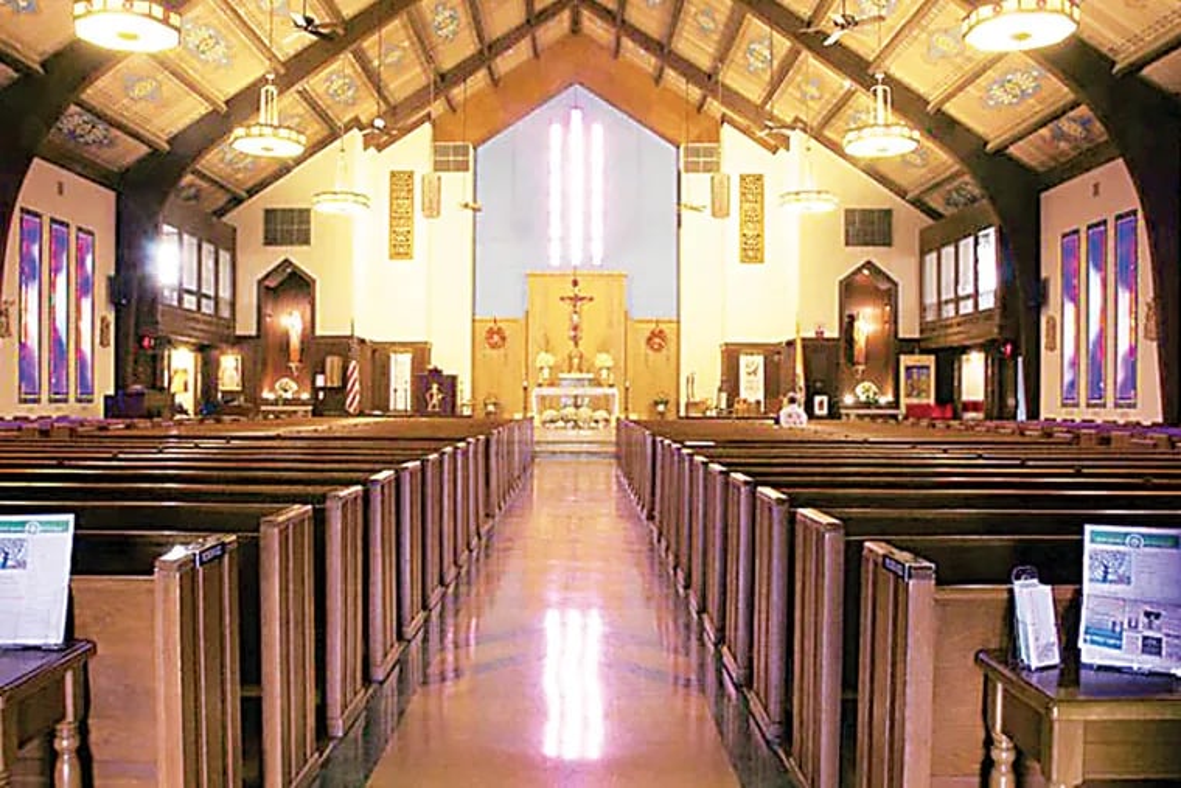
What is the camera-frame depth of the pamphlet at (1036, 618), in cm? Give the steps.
Edges: (1030, 566), (1040, 669)
True span parallel to the image plane ≈ 19.0 cm
Span in pixels = √((1040 − 1030)² + (669 − 566)²) = 103 px
Focal length ≈ 1100 px
Depth = focal length × true span ÷ span in pixels = 1100 × 19.0 ÷ 103 = 202.9 cm
